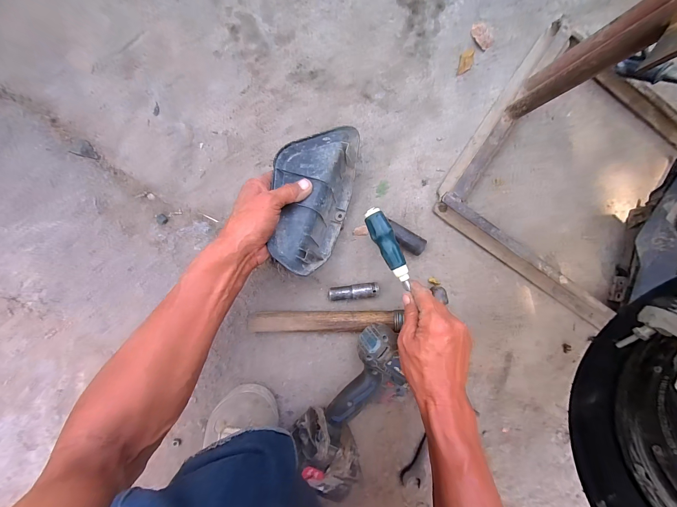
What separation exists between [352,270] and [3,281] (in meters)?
0.504

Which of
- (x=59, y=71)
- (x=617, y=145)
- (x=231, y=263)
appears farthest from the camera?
(x=617, y=145)

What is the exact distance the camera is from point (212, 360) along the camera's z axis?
1.446 ft

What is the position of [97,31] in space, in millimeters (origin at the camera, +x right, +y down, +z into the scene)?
(-333, -307, 394)

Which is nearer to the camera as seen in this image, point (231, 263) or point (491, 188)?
point (231, 263)

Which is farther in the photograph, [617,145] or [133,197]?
[617,145]

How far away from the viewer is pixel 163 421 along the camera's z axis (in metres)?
0.292

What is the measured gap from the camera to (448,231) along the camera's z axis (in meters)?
0.470

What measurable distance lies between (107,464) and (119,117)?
424 mm

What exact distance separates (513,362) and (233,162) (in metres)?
0.571

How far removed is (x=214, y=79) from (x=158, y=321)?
0.347 meters

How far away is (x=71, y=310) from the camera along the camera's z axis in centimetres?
42.1

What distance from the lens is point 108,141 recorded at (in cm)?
41.1

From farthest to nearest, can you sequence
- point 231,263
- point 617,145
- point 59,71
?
point 617,145, point 59,71, point 231,263

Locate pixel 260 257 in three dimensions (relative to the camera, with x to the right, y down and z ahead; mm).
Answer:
(-95, 5, 351)

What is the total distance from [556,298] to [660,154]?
305mm

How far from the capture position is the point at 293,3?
0.420 metres

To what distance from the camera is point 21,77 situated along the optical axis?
39.0 cm

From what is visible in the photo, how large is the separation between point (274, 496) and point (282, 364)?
1.059ft

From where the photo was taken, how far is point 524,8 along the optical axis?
45.2 centimetres

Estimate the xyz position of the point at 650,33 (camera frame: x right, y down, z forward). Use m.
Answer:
(0.278, -0.195, 0.254)

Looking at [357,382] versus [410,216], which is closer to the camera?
[357,382]

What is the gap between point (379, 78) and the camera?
44.1cm
